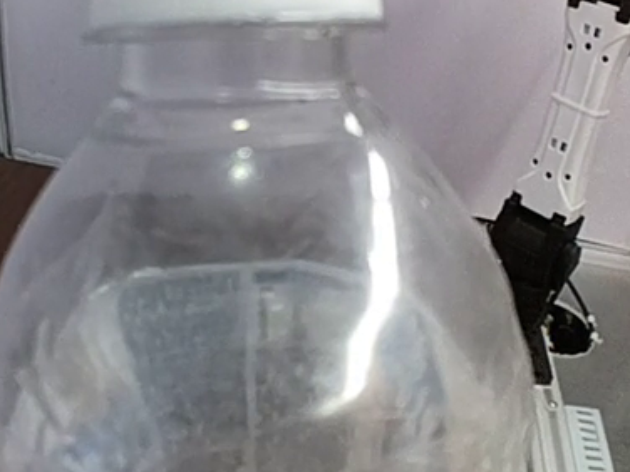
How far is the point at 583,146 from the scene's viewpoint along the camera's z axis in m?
0.449

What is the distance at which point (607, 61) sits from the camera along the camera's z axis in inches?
16.25

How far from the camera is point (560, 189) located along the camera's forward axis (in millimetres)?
469

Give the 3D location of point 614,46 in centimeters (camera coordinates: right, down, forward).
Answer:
(25.0, -15.0, 40.3)

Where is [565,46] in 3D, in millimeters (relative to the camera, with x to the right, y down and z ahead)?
(219, -158, 435)

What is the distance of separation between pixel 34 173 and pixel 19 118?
13.0cm

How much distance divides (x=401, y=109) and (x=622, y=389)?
43.6cm

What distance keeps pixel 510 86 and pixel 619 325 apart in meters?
0.328

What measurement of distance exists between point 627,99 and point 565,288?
25.8cm

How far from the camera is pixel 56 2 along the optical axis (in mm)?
697

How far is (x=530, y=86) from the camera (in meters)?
0.679

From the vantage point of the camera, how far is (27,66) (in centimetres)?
75.3

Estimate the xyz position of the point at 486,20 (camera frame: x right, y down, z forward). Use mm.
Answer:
(219, -262, 645)

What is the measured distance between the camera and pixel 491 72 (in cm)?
67.8

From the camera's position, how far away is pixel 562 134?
0.456m

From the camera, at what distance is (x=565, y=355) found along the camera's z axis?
556 mm
